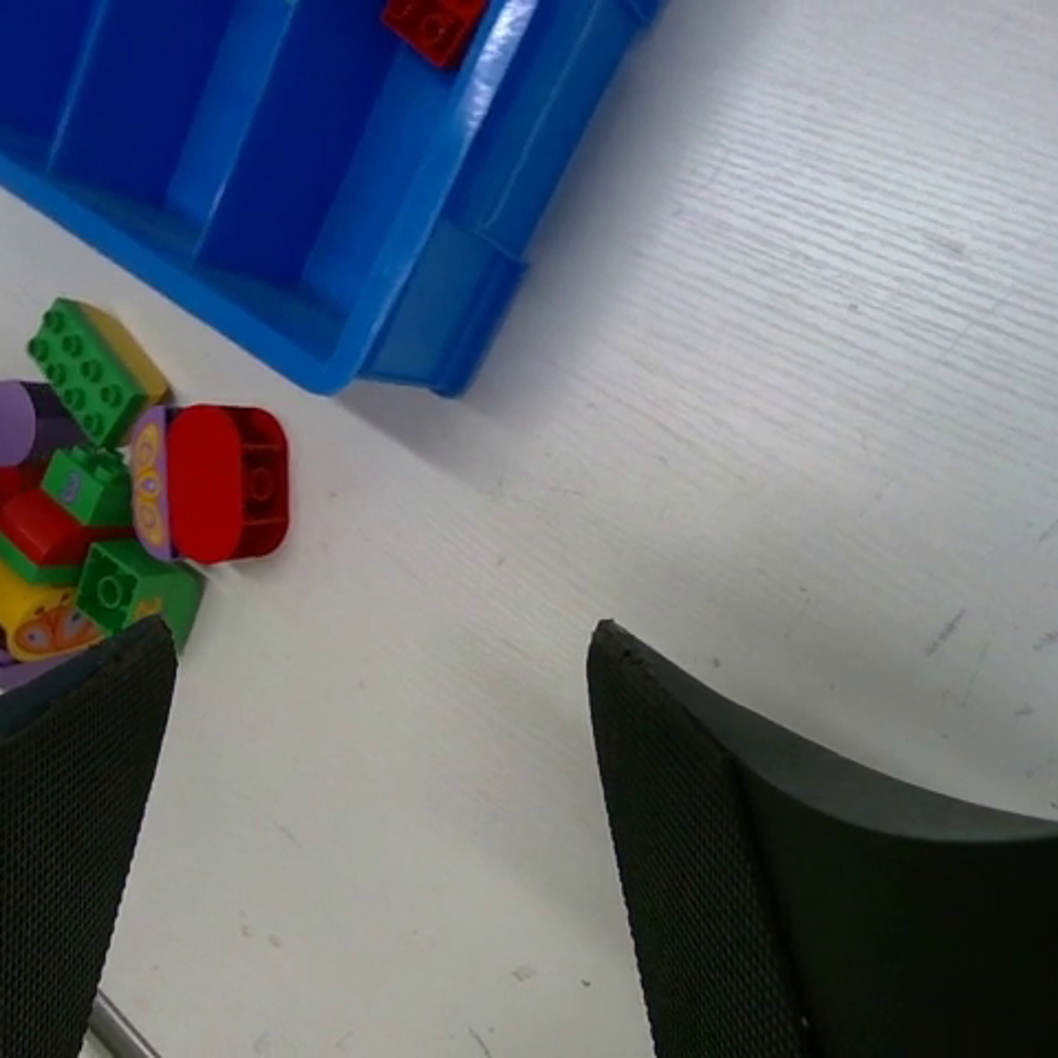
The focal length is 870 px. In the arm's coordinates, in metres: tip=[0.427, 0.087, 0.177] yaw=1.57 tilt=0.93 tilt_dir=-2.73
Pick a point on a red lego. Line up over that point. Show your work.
Red lego: pixel (446, 38)
Spot straight below the gripper: (628, 567)
Offset right in the image ≈ -0.056 m
Offset up in the image ≈ 0.175 m
Image right, in the arm's axes = (cos(yaw), sin(yaw)) = (cos(1.57), sin(1.57)) = (0.001, 1.000)
Image up, in the arm's axes = (-sin(yaw), cos(yaw)) = (-1.000, 0.001)
Move = offset right × image right + offset up × image up = -0.056 × (0.001, 1.000) + 0.175 × (-1.000, 0.001) = (-0.175, -0.056) m
New position = tip + move = (0.427, 0.087) + (-0.175, -0.056) = (0.252, 0.031) m
Length of the move = √((-0.175)² + (-0.056)²) = 0.184 m
Lined up before moving (within 0.02 m)? 0.184 ≥ 0.02, so no
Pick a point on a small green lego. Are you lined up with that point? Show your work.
Small green lego: pixel (84, 353)
Spot straight below the gripper: (628, 567)
Offset right in the image ≈ -0.230 m
Offset up in the image ≈ 0.083 m
Image right, in the arm's axes = (cos(yaw), sin(yaw)) = (cos(1.57), sin(1.57)) = (0.001, 1.000)
Image up, in the arm's axes = (-sin(yaw), cos(yaw)) = (-1.000, 0.001)
Move = offset right × image right + offset up × image up = -0.230 × (0.001, 1.000) + 0.083 × (-1.000, 0.001) = (-0.083, -0.230) m
New position = tip + move = (0.427, 0.087) + (-0.083, -0.230) = (0.344, -0.143) m
Length of the move = √((-0.083)² + (-0.230)²) = 0.245 m
Lined up (within 0.02 m)? 0.245 ≥ 0.02, so no
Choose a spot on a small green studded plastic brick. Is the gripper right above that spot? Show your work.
Small green studded plastic brick: pixel (89, 479)
Spot straight below the gripper: (628, 567)
Offset right in the image ≈ -0.212 m
Offset up in the image ≈ 0.029 m
Image right, in the arm's axes = (cos(yaw), sin(yaw)) = (cos(1.57), sin(1.57)) = (0.001, 1.000)
Image up, in the arm's axes = (-sin(yaw), cos(yaw)) = (-1.000, 0.001)
Move = offset right × image right + offset up × image up = -0.212 × (0.001, 1.000) + 0.029 × (-1.000, 0.001) = (-0.029, -0.212) m
New position = tip + move = (0.427, 0.087) + (-0.029, -0.212) = (0.398, -0.125) m
Length of the move = √((-0.029)² + (-0.212)²) = 0.214 m
Lined up (within 0.02 m)? 0.214 ≥ 0.02, so no
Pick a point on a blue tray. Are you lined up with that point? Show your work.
Blue tray: pixel (333, 197)
Spot straight below the gripper: (628, 567)
Offset right in the image ≈ -0.113 m
Offset up in the image ≈ 0.138 m
Image right, in the arm's axes = (cos(yaw), sin(yaw)) = (cos(1.57), sin(1.57)) = (0.001, 1.000)
Image up, in the arm's axes = (-sin(yaw), cos(yaw)) = (-1.000, 0.001)
Move = offset right × image right + offset up × image up = -0.113 × (0.001, 1.000) + 0.138 × (-1.000, 0.001) = (-0.138, -0.113) m
New position = tip + move = (0.427, 0.087) + (-0.138, -0.113) = (0.289, -0.026) m
Length of the move = √((-0.138)² + (-0.113)²) = 0.178 m
Lined up (within 0.02 m)? 0.178 ≥ 0.02, so no
